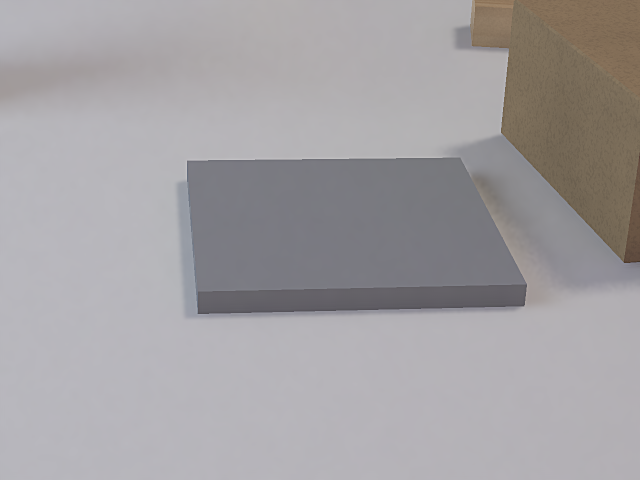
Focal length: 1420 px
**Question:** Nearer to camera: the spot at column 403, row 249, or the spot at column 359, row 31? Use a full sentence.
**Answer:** Between the spot at column 359, row 31 and the spot at column 403, row 249, the nearer to the camera turns out to be the spot at column 403, row 249.

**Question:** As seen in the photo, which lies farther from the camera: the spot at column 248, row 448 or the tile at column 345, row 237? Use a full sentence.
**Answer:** Comparing how far the spot at column 248, row 448 and the tile at column 345, row 237 are from the camera, the farther is the tile at column 345, row 237.

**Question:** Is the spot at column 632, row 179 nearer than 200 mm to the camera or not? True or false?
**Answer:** False

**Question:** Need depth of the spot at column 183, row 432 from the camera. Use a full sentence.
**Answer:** The spot at column 183, row 432 is at a depth of 369 mm.

